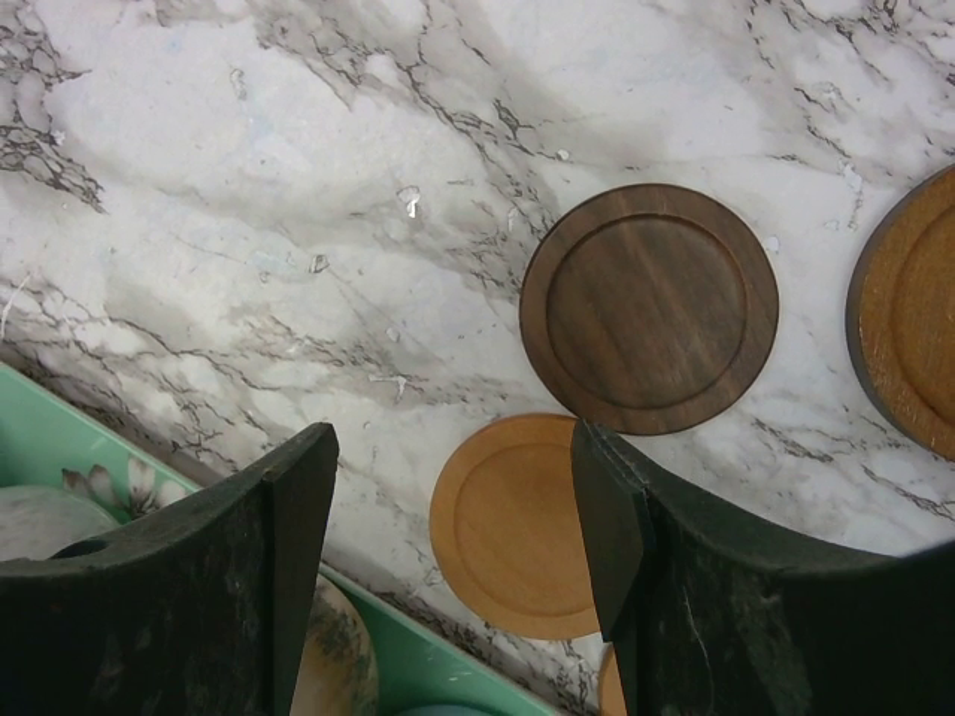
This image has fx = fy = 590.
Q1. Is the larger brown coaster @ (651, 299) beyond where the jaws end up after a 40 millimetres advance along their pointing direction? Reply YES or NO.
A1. YES.

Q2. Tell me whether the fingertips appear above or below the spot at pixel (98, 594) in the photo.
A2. Above.

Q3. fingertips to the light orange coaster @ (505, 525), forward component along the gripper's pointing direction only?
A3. 1.5 centimetres.

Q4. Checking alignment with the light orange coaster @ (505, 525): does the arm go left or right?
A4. Right.

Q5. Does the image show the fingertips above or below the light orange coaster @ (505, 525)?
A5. Above.

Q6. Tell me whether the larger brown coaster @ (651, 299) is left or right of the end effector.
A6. Right.

